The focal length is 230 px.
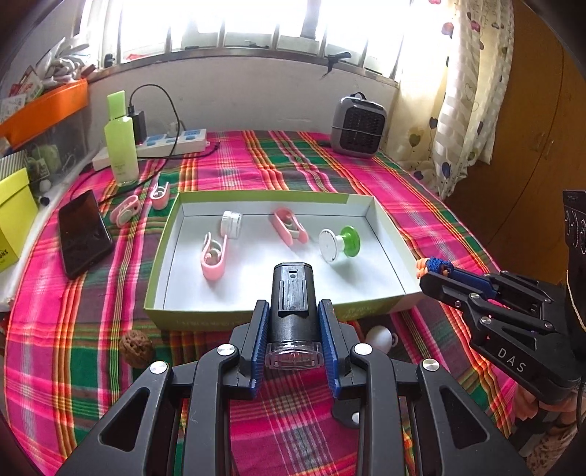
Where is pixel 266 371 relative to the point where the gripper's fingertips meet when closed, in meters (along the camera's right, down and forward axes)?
(-0.019, 0.057, 0.020)

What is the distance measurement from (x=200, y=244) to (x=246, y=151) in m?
0.260

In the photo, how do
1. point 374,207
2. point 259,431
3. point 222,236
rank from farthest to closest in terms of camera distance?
1. point 374,207
2. point 222,236
3. point 259,431

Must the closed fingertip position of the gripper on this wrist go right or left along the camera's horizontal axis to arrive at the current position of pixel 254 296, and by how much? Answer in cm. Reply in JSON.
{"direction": "left", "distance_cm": 3.3}

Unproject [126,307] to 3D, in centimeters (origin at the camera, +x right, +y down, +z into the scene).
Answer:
(-15.1, 5.3, 15.9)

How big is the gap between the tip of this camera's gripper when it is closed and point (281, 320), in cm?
2.3

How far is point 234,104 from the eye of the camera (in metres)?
0.497

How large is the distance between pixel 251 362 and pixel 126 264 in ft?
0.647

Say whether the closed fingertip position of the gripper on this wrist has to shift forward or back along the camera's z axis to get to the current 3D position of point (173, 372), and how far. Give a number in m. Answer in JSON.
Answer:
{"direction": "back", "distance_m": 0.064}

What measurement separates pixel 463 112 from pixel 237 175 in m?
0.626

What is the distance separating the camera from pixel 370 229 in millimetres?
281

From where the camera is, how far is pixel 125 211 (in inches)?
8.65

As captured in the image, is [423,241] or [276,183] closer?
[423,241]

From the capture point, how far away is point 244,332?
3.64 inches

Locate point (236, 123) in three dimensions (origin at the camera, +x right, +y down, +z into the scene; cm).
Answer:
(-15.6, -34.2, 53.7)

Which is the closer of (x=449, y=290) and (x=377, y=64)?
(x=449, y=290)

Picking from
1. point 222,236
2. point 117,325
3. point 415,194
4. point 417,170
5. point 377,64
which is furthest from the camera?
point 417,170

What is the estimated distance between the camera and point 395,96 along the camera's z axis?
59.1 centimetres

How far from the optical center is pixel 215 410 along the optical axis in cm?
4.9

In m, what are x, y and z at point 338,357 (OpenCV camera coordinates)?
(0.017, 0.040, 0.075)

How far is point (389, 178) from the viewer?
0.422 meters

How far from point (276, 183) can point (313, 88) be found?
41.6cm

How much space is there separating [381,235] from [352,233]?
6.1cm

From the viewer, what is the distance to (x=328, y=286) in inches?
8.34

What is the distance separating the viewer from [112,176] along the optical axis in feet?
0.984

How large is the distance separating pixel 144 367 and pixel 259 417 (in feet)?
0.302

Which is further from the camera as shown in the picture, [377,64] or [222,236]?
[377,64]
